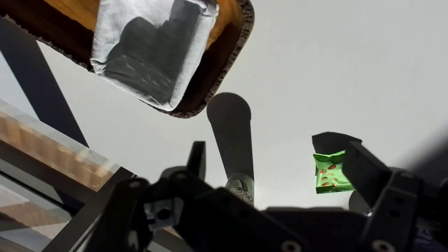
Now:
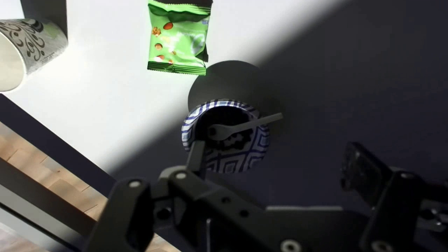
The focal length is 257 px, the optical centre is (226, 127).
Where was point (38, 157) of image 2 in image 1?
hidden
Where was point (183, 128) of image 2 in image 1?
hidden
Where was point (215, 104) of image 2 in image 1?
hidden
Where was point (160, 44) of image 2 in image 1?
[325, 177]
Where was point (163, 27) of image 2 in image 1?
[328, 168]
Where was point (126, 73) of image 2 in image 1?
[297, 194]
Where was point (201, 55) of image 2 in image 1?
hidden
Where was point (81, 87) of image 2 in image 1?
[263, 207]
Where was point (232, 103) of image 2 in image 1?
hidden
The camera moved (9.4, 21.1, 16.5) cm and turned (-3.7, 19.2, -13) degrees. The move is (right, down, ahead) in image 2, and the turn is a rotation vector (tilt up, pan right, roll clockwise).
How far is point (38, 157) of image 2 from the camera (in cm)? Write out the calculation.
In image 1: hidden, so can't triangulate
Depth by eye ~ 169.8 cm
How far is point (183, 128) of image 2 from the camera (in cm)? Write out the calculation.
In image 1: hidden, so can't triangulate
Depth by eye ~ 43.9 cm
